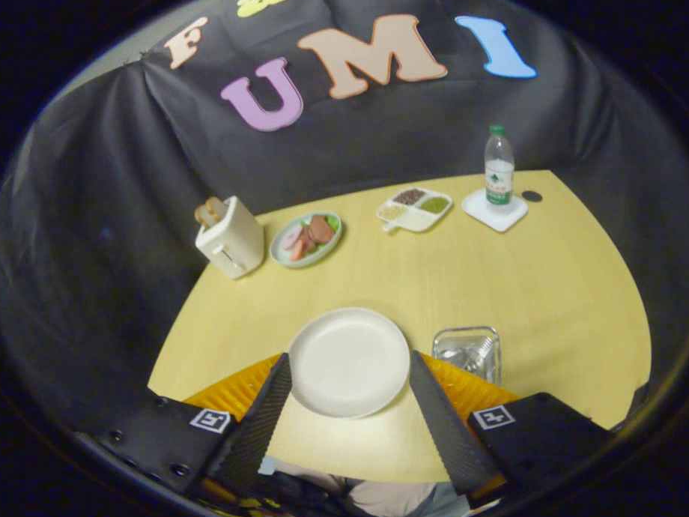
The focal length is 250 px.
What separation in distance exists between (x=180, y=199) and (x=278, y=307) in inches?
33.50

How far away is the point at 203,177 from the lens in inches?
36.38

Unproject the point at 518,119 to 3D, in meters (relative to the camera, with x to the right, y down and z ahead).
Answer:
(0.502, -0.480, 0.464)

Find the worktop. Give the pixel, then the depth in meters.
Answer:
(544,288), 0.306 meters

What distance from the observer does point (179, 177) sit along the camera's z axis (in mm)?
868

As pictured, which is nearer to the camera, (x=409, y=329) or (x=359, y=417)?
(x=359, y=417)

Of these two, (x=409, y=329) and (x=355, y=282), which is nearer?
(x=409, y=329)

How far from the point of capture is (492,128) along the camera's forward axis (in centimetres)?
33.5

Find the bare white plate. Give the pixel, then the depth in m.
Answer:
(349, 361), 0.348 m

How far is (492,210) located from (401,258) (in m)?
0.245

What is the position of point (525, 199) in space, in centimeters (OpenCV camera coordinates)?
(44.6, -17.4, 47.3)

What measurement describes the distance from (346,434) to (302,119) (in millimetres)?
907

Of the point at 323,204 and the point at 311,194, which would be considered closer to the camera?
the point at 323,204

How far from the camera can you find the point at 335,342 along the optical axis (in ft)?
1.253

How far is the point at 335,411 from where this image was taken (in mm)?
286

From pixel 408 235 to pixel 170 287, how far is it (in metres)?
1.065

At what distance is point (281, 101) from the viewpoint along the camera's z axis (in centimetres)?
61.5

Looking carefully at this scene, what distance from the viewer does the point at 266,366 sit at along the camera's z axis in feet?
0.387

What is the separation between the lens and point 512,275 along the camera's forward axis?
1.156 ft

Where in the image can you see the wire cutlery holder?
[466,351]
